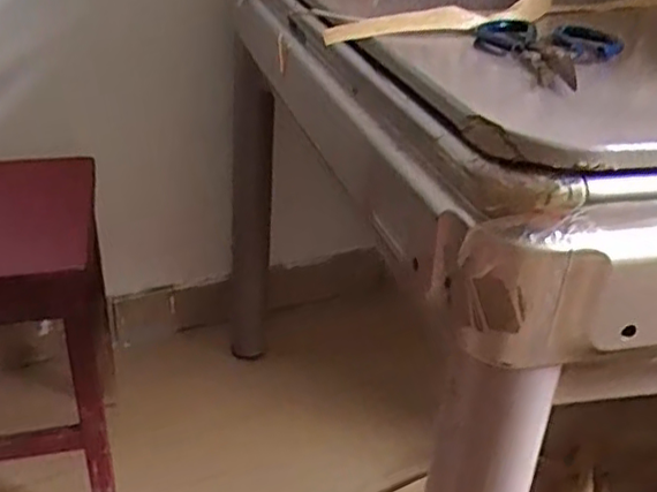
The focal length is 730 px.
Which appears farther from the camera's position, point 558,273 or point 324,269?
point 324,269

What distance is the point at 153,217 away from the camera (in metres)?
1.451

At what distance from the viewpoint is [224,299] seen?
1.470 metres

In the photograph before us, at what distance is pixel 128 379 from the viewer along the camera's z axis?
143.8 centimetres

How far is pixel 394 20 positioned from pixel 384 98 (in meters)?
0.071

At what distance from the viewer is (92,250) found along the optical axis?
3.707 feet

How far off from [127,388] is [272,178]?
50.6 centimetres

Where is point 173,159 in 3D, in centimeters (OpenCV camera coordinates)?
(-30.3, -16.9, 142.5)

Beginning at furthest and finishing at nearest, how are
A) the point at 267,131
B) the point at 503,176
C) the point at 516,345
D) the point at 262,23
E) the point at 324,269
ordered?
1. the point at 324,269
2. the point at 267,131
3. the point at 262,23
4. the point at 516,345
5. the point at 503,176

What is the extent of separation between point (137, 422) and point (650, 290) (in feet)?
3.971

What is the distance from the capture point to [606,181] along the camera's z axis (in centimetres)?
36.5

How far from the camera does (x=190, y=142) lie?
4.679ft

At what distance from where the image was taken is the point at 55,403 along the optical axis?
1296 mm

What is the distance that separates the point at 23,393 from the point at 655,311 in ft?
3.763

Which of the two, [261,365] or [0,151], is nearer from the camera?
[0,151]

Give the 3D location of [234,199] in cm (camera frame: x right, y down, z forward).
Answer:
(-18.7, -9.2, 145.4)

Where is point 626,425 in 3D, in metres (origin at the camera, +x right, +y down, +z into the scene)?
(0.518, 0.313, 1.266)

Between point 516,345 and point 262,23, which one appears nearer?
point 516,345

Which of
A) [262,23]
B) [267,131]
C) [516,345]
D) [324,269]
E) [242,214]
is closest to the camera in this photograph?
[516,345]

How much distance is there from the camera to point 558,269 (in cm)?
38.4

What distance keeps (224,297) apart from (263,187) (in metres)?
0.262

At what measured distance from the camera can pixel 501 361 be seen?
0.412 metres

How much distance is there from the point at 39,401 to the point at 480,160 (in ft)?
3.701
